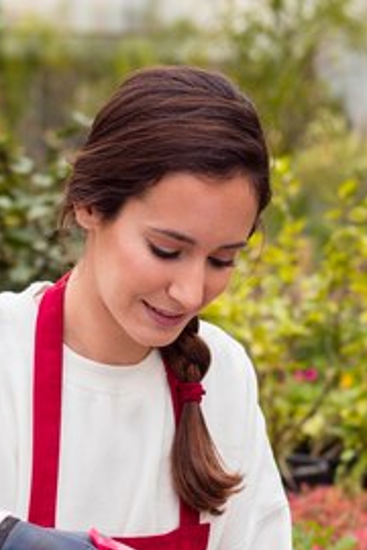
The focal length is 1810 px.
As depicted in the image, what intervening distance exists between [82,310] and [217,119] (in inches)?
12.5

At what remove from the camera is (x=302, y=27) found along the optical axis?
49.3 ft

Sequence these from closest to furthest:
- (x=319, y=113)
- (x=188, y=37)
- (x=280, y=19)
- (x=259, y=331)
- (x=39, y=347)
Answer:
1. (x=39, y=347)
2. (x=259, y=331)
3. (x=280, y=19)
4. (x=319, y=113)
5. (x=188, y=37)

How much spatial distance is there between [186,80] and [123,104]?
0.08m

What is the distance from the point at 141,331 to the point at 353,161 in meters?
11.6

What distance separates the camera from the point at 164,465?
7.61 feet

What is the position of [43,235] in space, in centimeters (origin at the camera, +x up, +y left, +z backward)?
(12, 42, -541)

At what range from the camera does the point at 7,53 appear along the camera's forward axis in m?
21.8

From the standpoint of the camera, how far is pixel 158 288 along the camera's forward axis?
85.1 inches

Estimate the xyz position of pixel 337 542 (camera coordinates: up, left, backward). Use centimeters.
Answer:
(-57, -33, -381)

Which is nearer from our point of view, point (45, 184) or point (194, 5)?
point (45, 184)

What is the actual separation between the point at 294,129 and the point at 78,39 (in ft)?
26.5

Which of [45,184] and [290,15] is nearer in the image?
[45,184]

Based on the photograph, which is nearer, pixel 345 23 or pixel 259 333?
pixel 259 333

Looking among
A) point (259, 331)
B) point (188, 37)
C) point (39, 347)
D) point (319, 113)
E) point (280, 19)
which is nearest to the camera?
point (39, 347)

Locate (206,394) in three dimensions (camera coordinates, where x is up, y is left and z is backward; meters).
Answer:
(-0.16, -0.03, -2.41)

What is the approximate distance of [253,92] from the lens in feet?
49.7

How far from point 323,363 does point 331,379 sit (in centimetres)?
39

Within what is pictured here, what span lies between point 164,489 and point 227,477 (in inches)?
3.3

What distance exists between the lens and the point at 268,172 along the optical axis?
2236 millimetres

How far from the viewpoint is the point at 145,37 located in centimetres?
2318

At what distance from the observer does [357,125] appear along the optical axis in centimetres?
2140

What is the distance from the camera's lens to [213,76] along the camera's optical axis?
2.27 m
